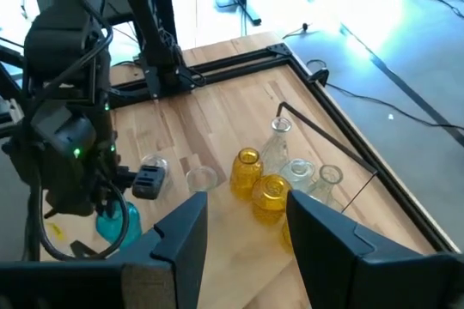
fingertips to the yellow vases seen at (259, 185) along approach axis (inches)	13
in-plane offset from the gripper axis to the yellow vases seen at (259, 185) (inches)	2 right, 6 down
